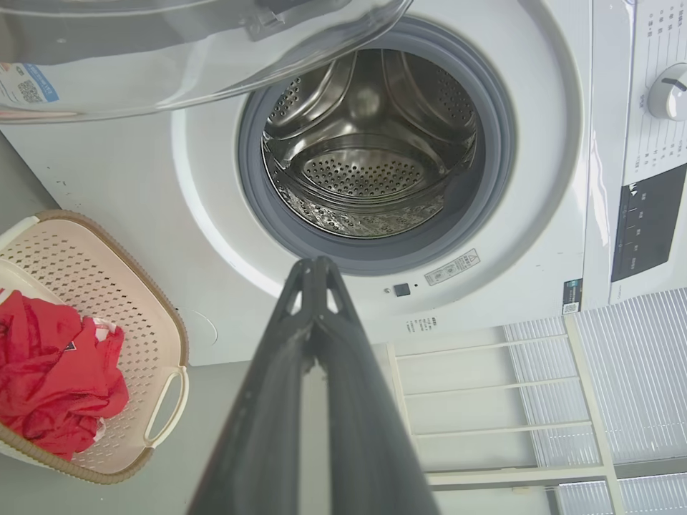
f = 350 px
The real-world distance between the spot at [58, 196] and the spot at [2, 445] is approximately 13.3 inches.
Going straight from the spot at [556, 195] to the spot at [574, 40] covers 6.9 inches.
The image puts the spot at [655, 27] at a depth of 13.2 inches.
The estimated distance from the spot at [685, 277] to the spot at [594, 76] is 14.6 inches.
